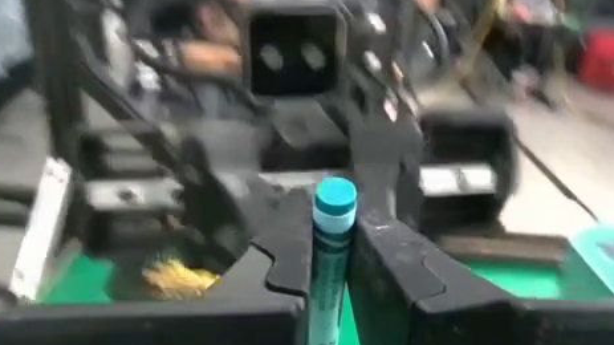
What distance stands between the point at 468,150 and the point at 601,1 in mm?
4626

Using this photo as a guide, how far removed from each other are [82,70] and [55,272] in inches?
9.29

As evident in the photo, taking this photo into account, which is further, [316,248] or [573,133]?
[573,133]

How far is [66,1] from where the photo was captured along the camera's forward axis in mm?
457

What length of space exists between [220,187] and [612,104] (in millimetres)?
5056

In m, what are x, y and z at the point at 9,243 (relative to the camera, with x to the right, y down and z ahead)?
(-0.370, 0.088, 0.532)

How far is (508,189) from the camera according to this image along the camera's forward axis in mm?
203

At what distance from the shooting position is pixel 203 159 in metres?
0.159

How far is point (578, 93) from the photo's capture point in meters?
4.361

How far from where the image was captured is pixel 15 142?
2.610 meters

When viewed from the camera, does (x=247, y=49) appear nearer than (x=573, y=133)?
Yes

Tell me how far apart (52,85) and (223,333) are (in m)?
0.552

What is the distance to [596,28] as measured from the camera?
3.872m

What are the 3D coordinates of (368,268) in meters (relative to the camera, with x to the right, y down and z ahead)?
(0.011, 0.018, 0.083)

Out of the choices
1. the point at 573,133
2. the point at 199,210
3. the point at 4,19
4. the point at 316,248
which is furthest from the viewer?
the point at 573,133

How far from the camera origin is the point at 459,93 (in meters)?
3.883

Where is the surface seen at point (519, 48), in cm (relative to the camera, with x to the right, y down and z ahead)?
(188.1, -110.1, 379.6)

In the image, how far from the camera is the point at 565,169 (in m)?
2.826

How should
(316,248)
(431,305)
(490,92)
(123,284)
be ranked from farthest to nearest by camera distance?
(490,92) → (123,284) → (316,248) → (431,305)

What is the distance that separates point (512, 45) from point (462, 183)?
4153 millimetres

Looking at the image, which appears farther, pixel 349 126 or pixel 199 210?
pixel 349 126

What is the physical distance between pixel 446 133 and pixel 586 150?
11.541 ft

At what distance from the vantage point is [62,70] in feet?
1.593
